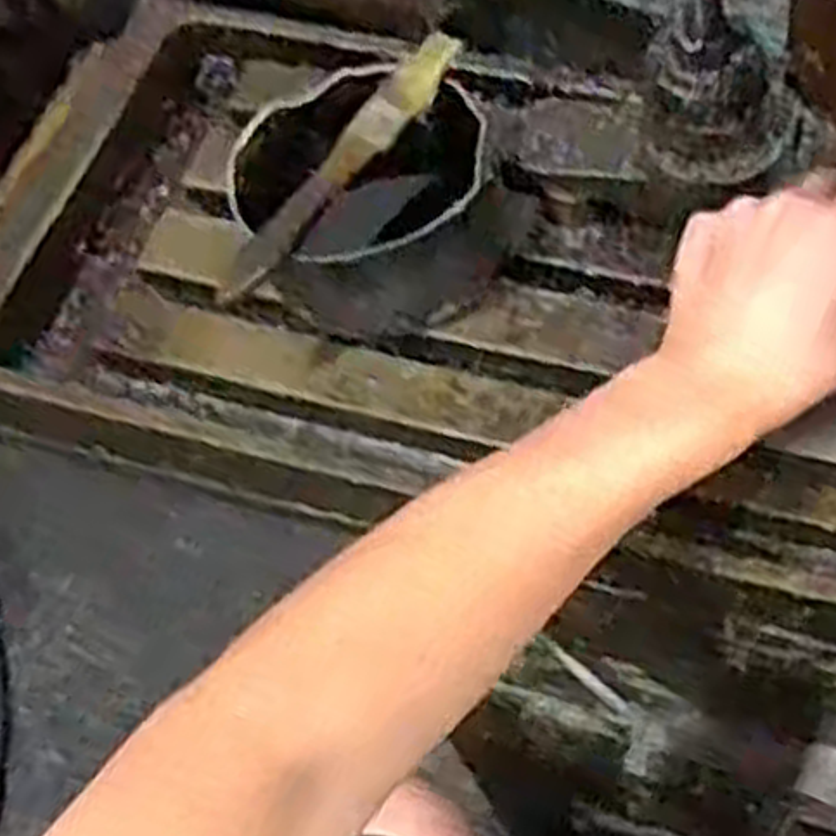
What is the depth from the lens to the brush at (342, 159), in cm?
53.0
